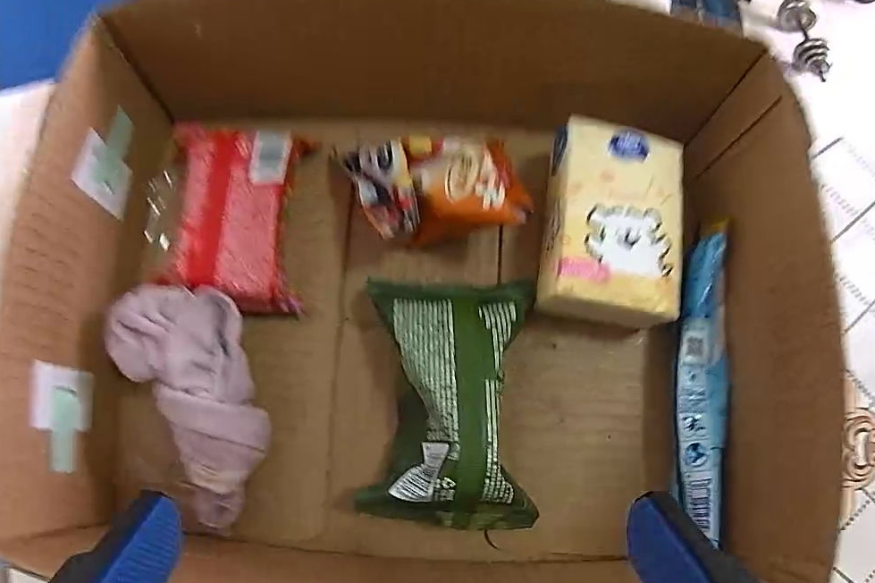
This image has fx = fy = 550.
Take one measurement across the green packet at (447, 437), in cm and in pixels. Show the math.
Real size: about 11.5 cm
Edge pixels: (446, 526), (449, 284)
Size in the image = sqrt((449 - 446)^2 + (526 - 284)^2) = 242 px
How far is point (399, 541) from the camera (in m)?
0.26
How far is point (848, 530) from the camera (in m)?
0.26
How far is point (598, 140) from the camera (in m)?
0.25
